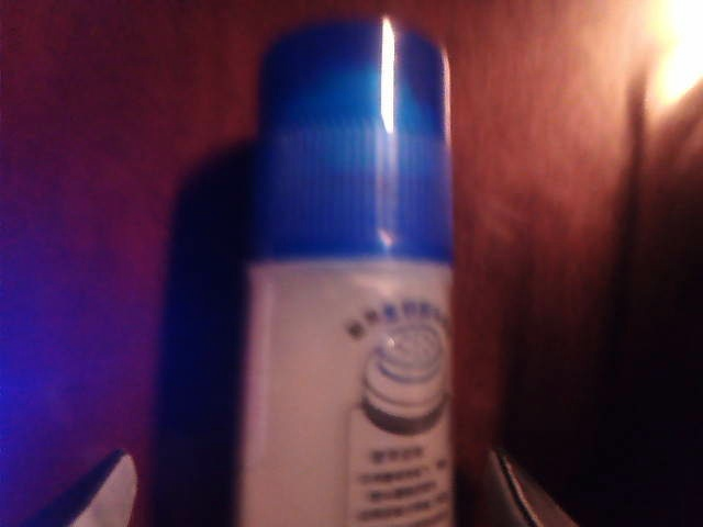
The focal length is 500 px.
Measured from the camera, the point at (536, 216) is 12.2 cm away.
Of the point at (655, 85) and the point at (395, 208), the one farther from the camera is the point at (655, 85).
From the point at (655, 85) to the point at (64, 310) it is 15.6 cm.
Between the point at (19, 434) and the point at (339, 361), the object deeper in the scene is the point at (19, 434).
